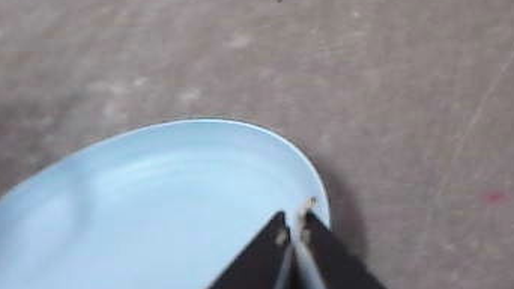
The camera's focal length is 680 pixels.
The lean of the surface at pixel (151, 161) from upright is 50 deg.
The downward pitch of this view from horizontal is 35 deg.
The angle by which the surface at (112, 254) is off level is 0 deg.
